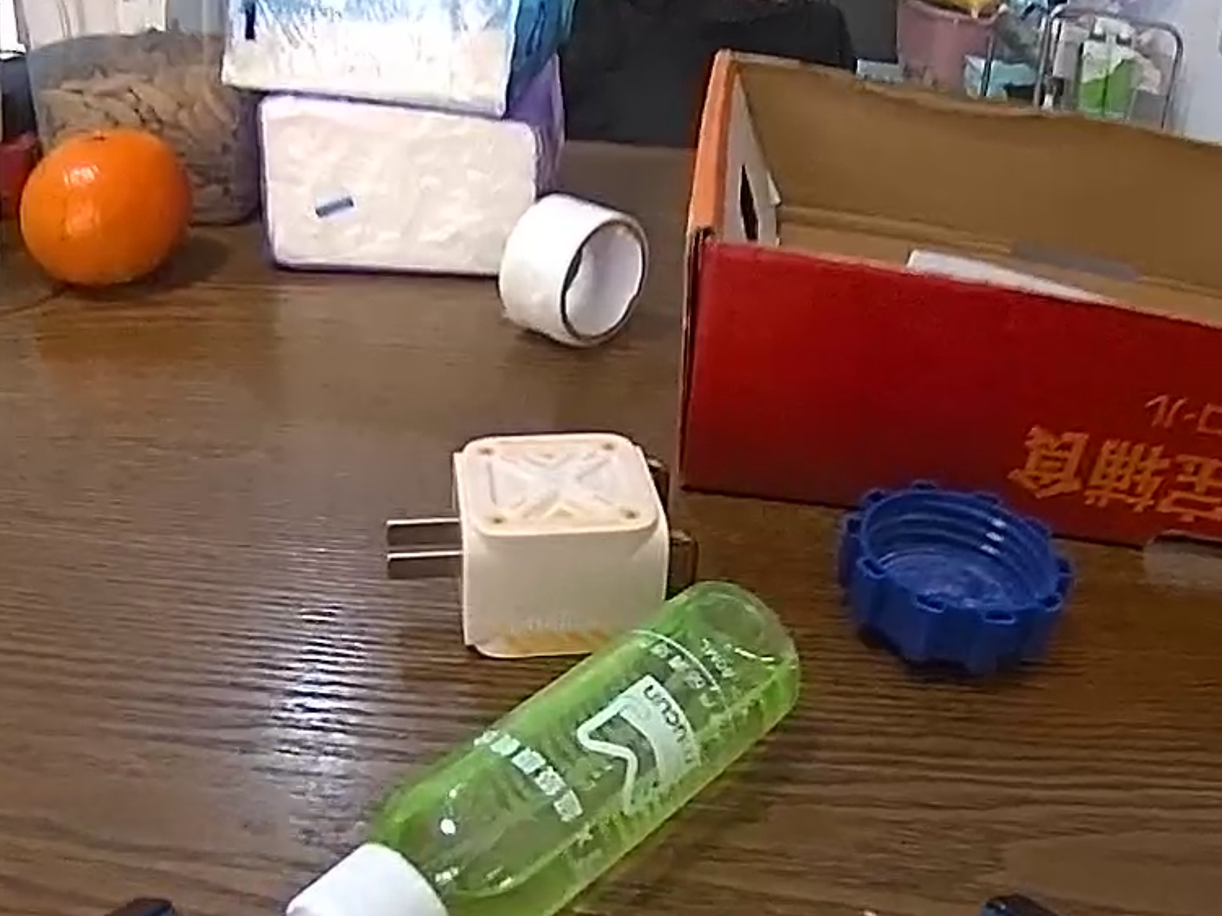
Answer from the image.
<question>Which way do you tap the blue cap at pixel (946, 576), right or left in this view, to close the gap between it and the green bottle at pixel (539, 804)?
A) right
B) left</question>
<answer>B)</answer>
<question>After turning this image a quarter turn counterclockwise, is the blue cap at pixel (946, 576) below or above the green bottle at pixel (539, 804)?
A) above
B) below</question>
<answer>A)</answer>
